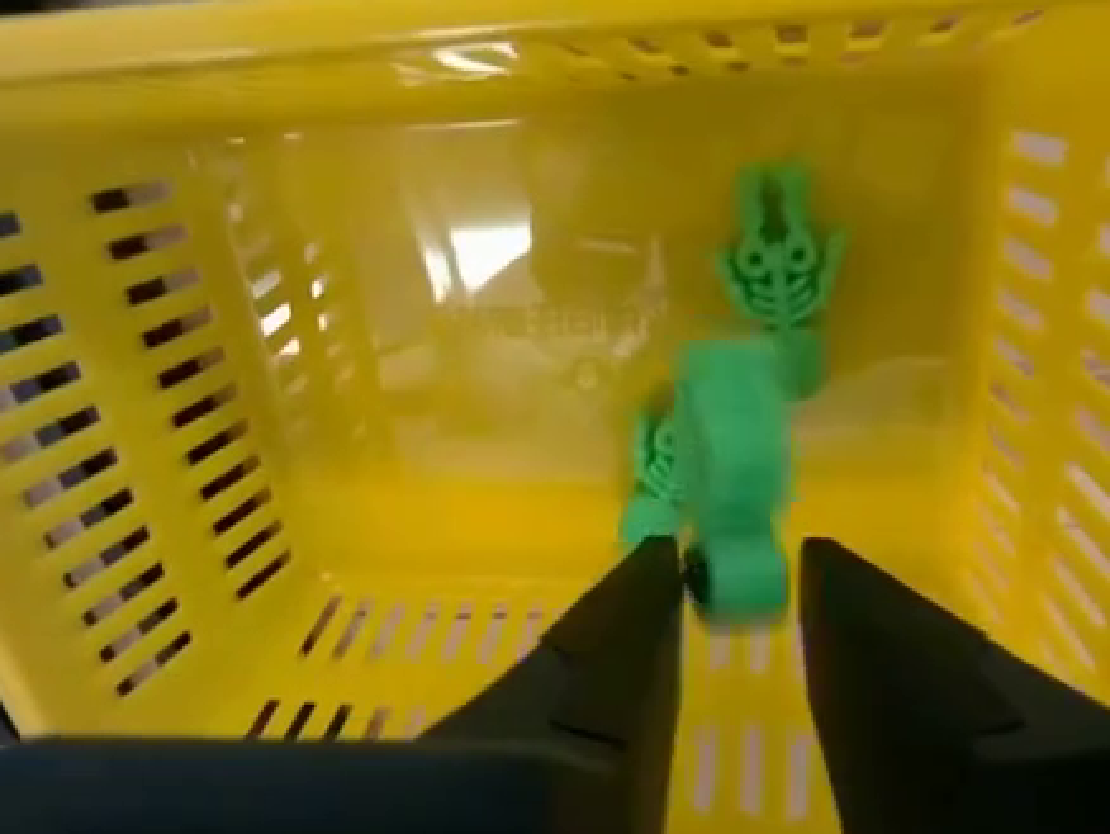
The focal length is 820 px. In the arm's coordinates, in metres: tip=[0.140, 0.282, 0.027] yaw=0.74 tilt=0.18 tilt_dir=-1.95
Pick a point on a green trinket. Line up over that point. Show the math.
Green trinket: pixel (731, 457)
Spot straight below the gripper: (749, 580)
Error right in the picture ≈ -0.002 m
Error up in the picture ≈ 0.021 m
Picture right, in the arm's axes = (cos(yaw), sin(yaw)) = (cos(0.74), sin(0.74)) = (0.738, 0.674)
Picture up, in the arm's axes = (-sin(yaw), cos(yaw)) = (-0.674, 0.738)
Move = error right × picture right + error up × picture up = -0.002 × (0.738, 0.674) + 0.021 × (-0.674, 0.738) = (-0.016, 0.014) m
Target = tip + move = (0.140, 0.282) + (-0.016, 0.014) = (0.124, 0.296) m
Distance to move = √((-0.016)² + 0.014²) = 0.021 m
Lined up before moving (within 0.02 m)? 0.021 ≥ 0.02, so no
